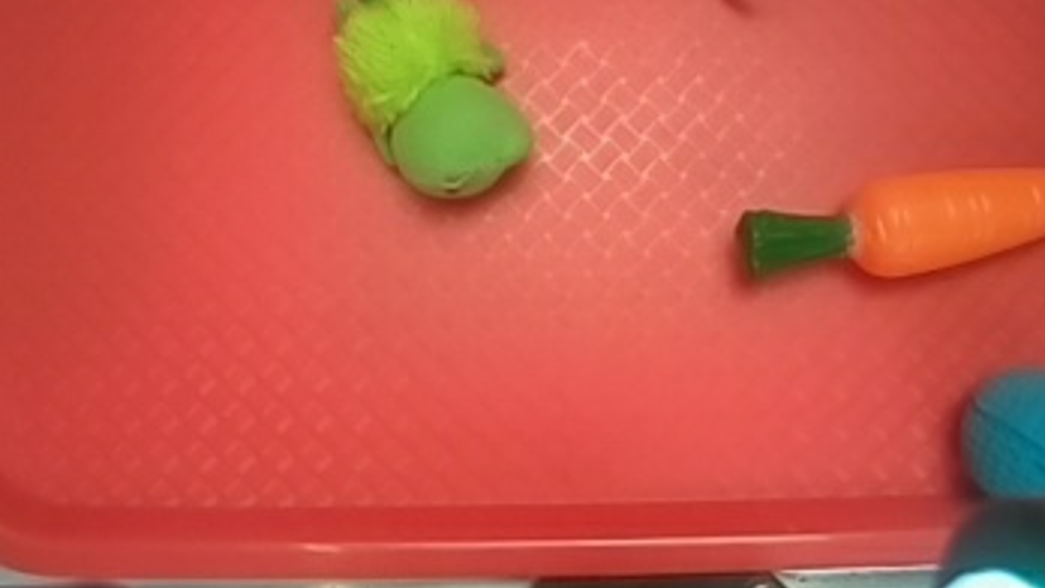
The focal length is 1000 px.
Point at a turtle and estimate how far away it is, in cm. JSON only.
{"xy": [430, 91], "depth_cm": 26.6}
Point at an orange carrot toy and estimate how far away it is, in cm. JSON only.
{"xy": [989, 223], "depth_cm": 28.4}
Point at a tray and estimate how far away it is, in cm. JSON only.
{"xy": [205, 376], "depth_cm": 29.1}
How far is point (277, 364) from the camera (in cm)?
29.2
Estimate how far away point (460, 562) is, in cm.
27.9
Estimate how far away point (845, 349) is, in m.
0.296
